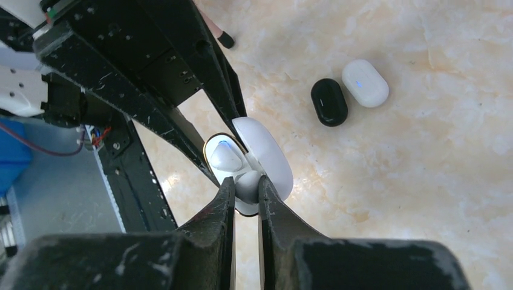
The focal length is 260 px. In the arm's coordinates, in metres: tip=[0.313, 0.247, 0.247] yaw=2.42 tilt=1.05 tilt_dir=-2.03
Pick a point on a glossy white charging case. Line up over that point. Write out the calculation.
Glossy white charging case: pixel (264, 160)
Where the gripper would land: (322, 181)
Gap right in the image ~ 0.013 m, after correcting for the viewing angle (in raw pixels, the point is left of the landing spot)
Gap up in the image ~ 0.011 m
Image right, in the arm's axes = (cos(yaw), sin(yaw)) = (cos(2.42), sin(2.42)) = (-0.751, 0.661)
Image up, in the arm's axes = (-sin(yaw), cos(yaw)) = (-0.661, -0.751)
Move = gap right * image right + gap up * image up = 0.013 * (-0.751, 0.661) + 0.011 * (-0.661, -0.751) = (-0.017, 0.000) m
Goal = tip + move = (0.313, 0.247) + (-0.017, 0.000) = (0.296, 0.247) m
Distance to move = sqrt((-0.017)**2 + 0.000**2) = 0.017 m
Lined up before moving (within 0.02 m)? 0.017 < 0.02, so yes
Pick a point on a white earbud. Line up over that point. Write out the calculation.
White earbud: pixel (225, 160)
Where the gripper would land: (322, 181)
Gap right in the image ~ -0.011 m
Gap up in the image ~ 0.012 m
Image right, in the arm's axes = (cos(yaw), sin(yaw)) = (cos(2.42), sin(2.42)) = (-0.751, 0.661)
Image up, in the arm's axes = (-sin(yaw), cos(yaw)) = (-0.661, -0.751)
Move = gap right * image right + gap up * image up = -0.011 * (-0.751, 0.661) + 0.012 * (-0.661, -0.751) = (0.000, -0.016) m
Goal = tip + move = (0.313, 0.247) + (0.000, -0.016) = (0.313, 0.231) m
Distance to move = sqrt(0.000**2 + (-0.016)**2) = 0.016 m
Lined up before moving (within 0.02 m)? 0.016 < 0.02, so yes
